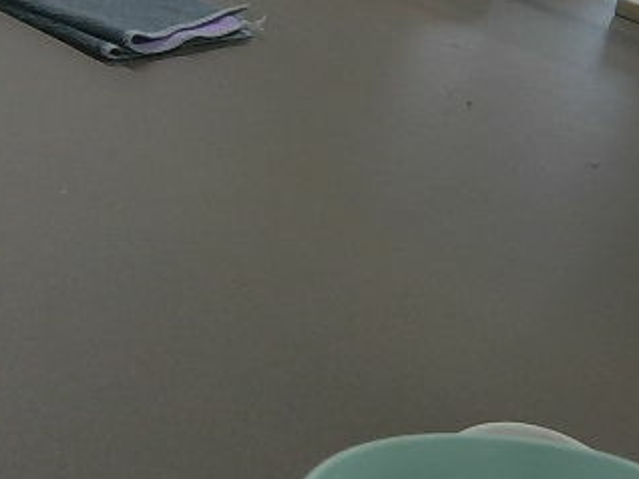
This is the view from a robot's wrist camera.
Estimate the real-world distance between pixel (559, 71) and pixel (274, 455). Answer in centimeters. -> Close to 45.9 cm.
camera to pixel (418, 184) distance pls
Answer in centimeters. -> 47.5 cm from the camera.
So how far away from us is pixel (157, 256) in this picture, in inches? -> About 15.1 in.
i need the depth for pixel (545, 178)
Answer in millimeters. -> 507 mm.
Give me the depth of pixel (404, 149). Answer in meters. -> Approximately 0.508 m.
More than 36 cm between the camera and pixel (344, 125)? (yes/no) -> yes
